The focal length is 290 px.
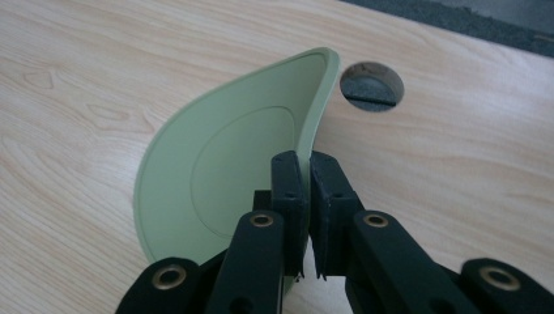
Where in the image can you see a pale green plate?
[216, 162]

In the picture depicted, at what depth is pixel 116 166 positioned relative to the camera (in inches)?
7.72

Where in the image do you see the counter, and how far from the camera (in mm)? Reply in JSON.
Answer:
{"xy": [98, 79], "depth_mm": 229}

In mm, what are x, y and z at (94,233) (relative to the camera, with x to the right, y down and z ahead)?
(-114, 48, 177)

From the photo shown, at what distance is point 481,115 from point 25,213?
0.32m

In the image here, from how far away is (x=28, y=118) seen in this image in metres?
0.21

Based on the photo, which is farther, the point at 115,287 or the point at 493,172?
the point at 493,172

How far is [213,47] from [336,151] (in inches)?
5.39

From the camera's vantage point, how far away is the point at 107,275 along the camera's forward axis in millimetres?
167

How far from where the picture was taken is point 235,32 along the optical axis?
0.25 m

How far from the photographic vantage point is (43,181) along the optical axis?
192 mm

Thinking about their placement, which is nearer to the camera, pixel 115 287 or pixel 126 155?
pixel 115 287

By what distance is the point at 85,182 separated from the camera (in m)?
0.19

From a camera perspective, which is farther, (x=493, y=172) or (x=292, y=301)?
(x=493, y=172)

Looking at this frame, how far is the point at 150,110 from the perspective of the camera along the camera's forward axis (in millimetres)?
215

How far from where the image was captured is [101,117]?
0.21m

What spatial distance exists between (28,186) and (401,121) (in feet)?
0.87

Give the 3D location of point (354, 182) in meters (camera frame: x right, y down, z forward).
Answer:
(0.052, 0.017, 0.189)

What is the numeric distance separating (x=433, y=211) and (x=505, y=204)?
4.8 cm
